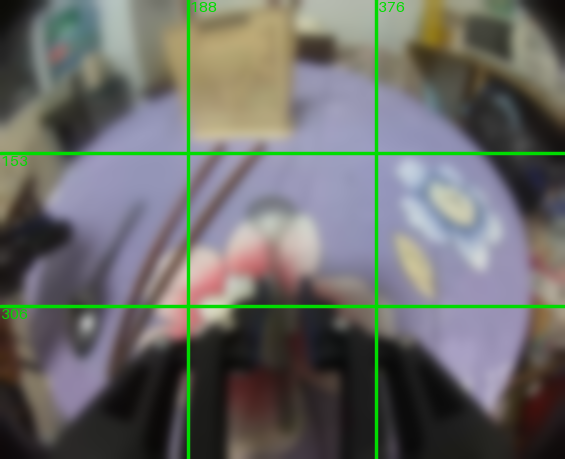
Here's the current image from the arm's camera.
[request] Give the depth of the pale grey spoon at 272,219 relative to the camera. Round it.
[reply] Somewhere near 0.16 m.
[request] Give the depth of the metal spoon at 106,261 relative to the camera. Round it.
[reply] Close to 0.14 m.
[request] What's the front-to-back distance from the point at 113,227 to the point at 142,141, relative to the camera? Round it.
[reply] Roughly 0.10 m.
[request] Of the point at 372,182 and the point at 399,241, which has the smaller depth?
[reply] The point at 399,241, by the look of it.
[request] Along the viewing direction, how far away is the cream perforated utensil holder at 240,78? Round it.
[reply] Close to 0.18 m.
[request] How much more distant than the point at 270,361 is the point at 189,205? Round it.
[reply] The gap is 0.07 m.
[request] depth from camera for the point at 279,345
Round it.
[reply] Depth: 0.11 m.
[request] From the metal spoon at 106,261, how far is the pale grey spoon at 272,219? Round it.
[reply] Best guess: 0.15 m.
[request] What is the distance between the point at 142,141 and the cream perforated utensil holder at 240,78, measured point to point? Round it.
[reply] Approximately 0.19 m.
